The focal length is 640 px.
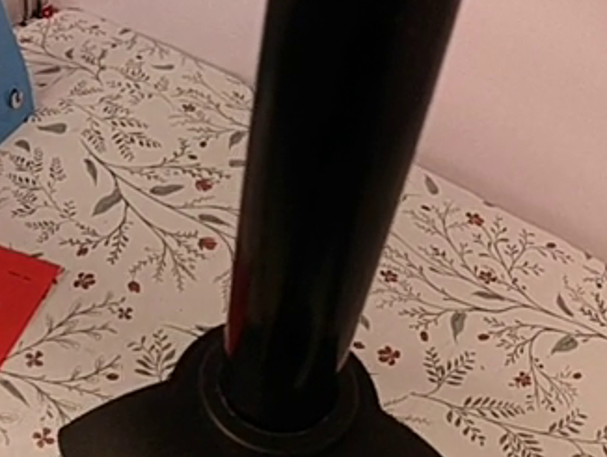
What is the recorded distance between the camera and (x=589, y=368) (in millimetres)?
473

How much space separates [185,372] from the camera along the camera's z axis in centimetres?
9.9

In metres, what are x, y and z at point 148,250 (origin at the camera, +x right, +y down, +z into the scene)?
(-0.124, 0.018, 0.498)

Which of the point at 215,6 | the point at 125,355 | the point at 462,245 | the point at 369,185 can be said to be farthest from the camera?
the point at 215,6

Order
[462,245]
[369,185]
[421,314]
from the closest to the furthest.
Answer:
[369,185] → [421,314] → [462,245]

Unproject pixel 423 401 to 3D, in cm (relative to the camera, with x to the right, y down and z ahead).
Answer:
(8.5, 12.2, 43.2)

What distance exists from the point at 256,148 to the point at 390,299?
44.6cm

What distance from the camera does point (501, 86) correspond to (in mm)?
559

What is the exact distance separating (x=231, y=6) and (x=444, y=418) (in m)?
0.486

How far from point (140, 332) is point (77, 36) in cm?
47.1

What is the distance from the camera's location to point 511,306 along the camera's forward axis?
1.678 ft

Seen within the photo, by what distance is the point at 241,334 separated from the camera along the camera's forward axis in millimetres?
82

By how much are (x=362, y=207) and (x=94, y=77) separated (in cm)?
67.5

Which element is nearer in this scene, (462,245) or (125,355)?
(125,355)

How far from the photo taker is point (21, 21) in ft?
2.677

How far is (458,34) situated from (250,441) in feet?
1.735

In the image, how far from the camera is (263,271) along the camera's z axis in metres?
0.073

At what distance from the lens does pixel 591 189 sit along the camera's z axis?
55.9cm

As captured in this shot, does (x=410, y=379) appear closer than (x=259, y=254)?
No

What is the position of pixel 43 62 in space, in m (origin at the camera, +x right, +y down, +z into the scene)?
(-0.306, -0.194, 0.688)

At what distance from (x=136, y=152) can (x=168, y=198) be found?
2.95 inches

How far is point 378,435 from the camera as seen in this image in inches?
3.91

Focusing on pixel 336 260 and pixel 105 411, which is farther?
pixel 105 411
